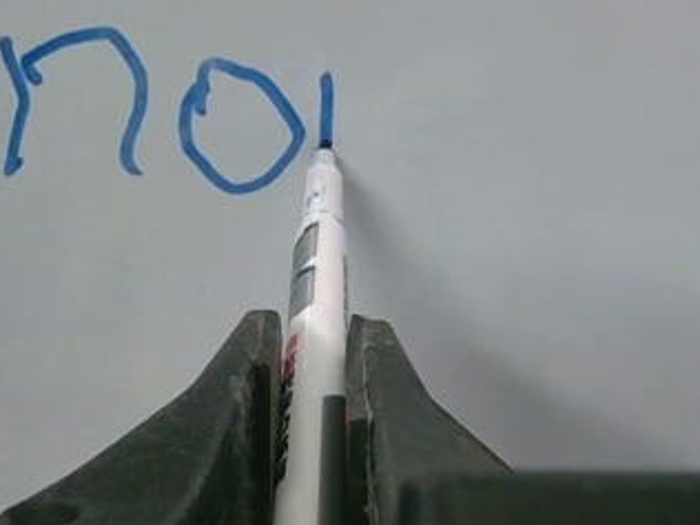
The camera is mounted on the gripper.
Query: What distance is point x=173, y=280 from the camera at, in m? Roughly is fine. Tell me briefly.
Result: From the lens, point x=173, y=280 is about 0.22 m away.
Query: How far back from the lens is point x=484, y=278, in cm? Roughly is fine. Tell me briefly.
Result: In camera coordinates, point x=484, y=278 has a depth of 23 cm.
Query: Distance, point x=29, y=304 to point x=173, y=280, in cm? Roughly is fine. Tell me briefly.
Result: Going straight from point x=29, y=304 to point x=173, y=280 covers 3 cm.
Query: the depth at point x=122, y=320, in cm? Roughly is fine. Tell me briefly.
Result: The z-distance from the camera to point x=122, y=320 is 23 cm.
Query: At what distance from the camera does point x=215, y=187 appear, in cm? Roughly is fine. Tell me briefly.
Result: Point x=215, y=187 appears at a camera distance of 21 cm.
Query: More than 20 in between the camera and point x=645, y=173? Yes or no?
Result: No.
